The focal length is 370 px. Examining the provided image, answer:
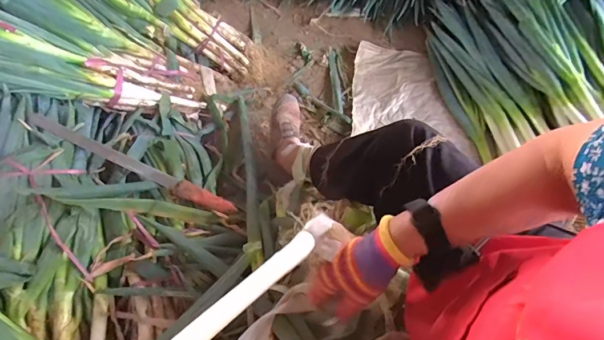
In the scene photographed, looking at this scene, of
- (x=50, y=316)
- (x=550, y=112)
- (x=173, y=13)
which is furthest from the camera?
(x=173, y=13)

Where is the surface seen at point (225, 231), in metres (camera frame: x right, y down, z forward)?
(-0.161, 0.131, 0.785)

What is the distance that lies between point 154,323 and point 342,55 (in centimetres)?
101.0

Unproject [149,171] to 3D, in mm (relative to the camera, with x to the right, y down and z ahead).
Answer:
(-333, 3, 813)

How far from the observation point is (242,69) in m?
1.195

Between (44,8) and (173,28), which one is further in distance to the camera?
(173,28)

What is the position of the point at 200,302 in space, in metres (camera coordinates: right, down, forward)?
(-0.174, 0.226, 0.634)

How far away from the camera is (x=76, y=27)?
3.317 ft

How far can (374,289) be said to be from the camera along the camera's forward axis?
40.6 centimetres

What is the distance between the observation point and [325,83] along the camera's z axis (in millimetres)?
1220

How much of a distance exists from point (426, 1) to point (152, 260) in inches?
44.96

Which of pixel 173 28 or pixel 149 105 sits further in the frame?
pixel 173 28

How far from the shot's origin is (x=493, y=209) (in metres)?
0.366

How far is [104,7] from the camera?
1.068 metres

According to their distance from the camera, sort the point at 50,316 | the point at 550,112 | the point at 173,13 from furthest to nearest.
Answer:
the point at 173,13, the point at 550,112, the point at 50,316

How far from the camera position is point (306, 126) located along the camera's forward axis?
1.070m

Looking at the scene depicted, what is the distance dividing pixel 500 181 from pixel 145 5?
111.4 centimetres

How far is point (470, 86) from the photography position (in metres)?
1.061

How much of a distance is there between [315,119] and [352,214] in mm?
462

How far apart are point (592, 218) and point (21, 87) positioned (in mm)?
1031

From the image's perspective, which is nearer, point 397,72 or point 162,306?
point 162,306

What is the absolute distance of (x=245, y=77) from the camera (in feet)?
3.965

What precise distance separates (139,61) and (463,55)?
94.3 cm
